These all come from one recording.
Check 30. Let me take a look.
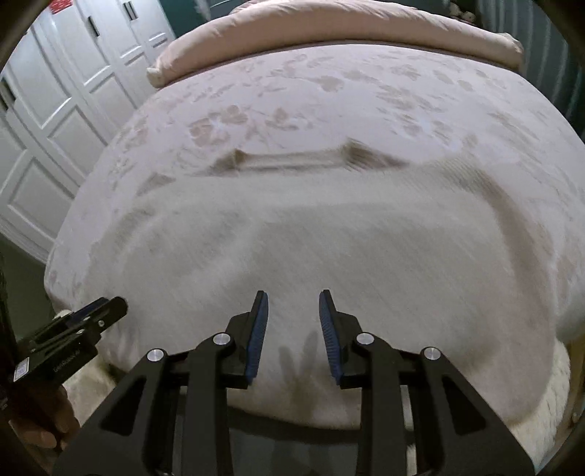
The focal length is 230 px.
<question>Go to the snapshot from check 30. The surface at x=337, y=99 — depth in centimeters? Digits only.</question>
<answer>31.3</answer>
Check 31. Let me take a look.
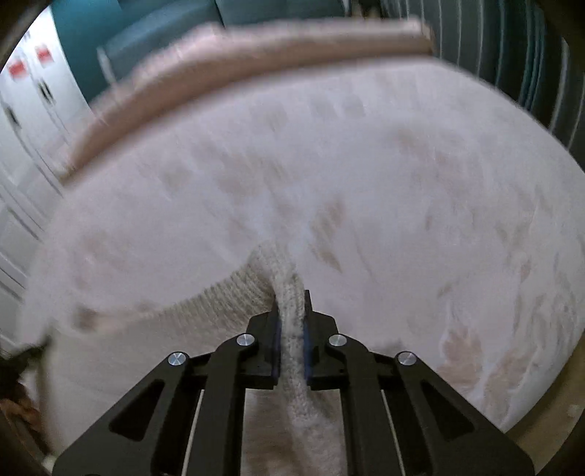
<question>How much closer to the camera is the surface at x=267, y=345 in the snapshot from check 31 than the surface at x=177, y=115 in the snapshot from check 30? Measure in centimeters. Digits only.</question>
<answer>34.8</answer>
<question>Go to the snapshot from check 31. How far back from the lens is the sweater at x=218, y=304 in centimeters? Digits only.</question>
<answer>16.1</answer>
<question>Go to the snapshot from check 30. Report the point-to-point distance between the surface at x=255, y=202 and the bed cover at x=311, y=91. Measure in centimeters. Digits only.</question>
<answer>27.5</answer>
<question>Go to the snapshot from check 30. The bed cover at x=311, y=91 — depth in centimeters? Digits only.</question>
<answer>34.3</answer>
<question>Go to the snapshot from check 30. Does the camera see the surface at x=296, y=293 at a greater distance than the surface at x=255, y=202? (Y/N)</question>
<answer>N</answer>
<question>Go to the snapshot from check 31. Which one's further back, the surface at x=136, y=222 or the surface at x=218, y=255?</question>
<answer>surface at x=136, y=222</answer>
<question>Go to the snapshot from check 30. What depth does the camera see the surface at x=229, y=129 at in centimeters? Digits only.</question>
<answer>32.8</answer>
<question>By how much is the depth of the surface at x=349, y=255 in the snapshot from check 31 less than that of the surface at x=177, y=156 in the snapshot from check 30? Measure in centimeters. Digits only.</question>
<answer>14.3</answer>
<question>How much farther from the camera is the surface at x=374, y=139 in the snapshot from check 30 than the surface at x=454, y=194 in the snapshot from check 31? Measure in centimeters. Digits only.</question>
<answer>5.2</answer>
